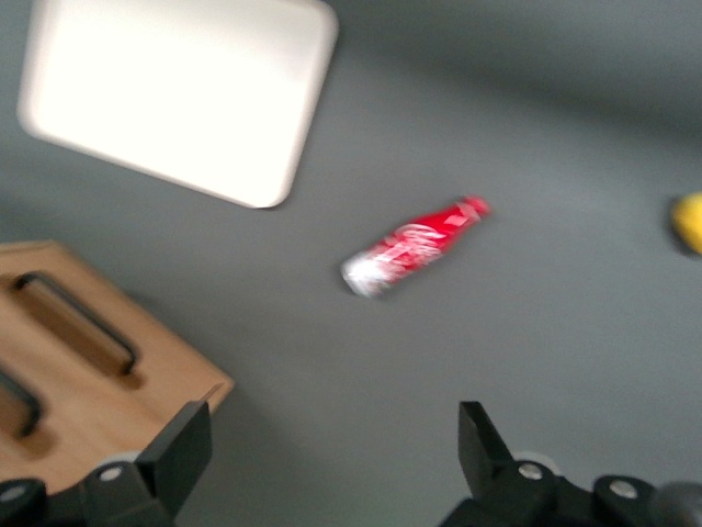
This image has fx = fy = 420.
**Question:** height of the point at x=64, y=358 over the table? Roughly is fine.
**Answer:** ~18 centimeters

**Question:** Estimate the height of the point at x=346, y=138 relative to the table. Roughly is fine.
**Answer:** ~0 centimeters

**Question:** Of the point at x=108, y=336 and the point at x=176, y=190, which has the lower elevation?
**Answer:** the point at x=176, y=190

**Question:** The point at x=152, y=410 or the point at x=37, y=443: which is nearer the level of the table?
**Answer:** the point at x=152, y=410

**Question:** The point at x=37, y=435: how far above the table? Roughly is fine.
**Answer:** ~26 centimeters

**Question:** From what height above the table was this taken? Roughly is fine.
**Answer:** ~56 centimeters

